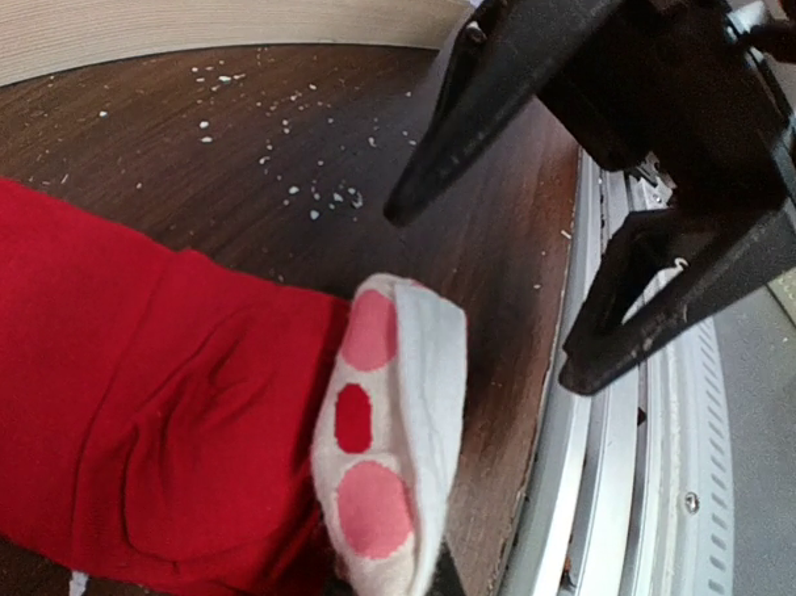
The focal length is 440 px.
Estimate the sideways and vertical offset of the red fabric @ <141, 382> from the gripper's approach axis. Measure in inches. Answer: Left by 2.3 inches, up by 1.4 inches
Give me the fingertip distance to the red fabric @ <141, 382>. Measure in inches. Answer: Around 2.7 inches
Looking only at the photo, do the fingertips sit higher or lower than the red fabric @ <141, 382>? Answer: Lower
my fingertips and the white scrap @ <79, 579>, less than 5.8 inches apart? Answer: Yes
